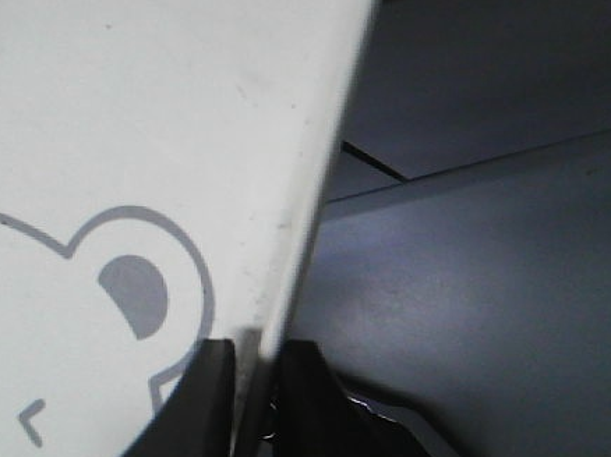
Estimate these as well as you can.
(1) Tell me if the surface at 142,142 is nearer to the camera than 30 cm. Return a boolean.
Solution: true
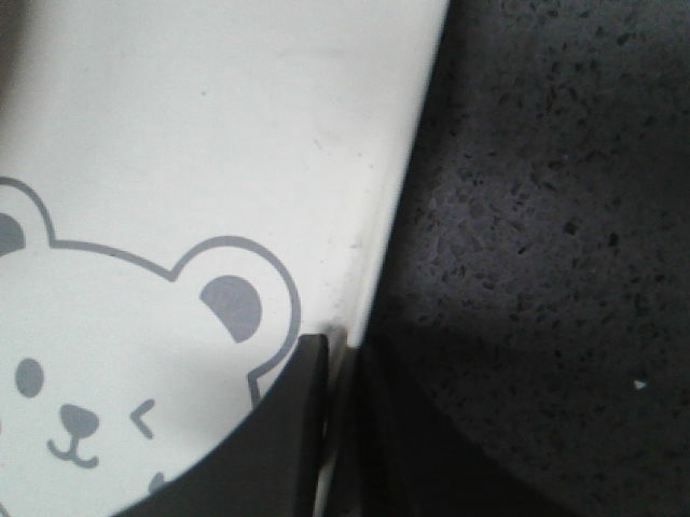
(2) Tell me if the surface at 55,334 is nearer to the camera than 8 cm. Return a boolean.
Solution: false
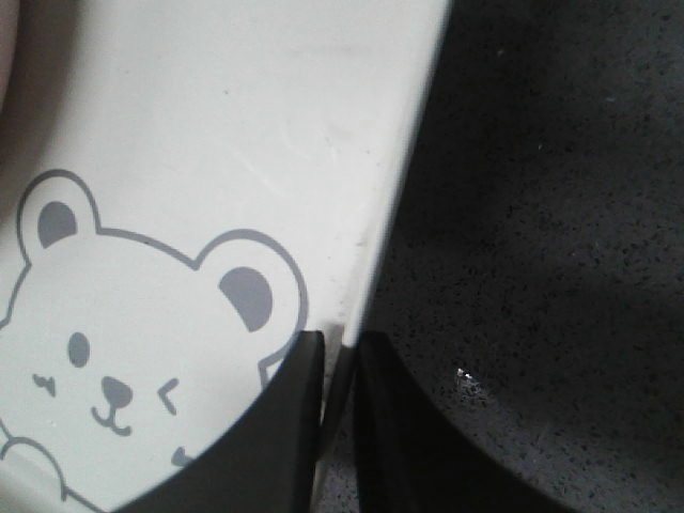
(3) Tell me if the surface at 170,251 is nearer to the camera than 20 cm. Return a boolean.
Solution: true
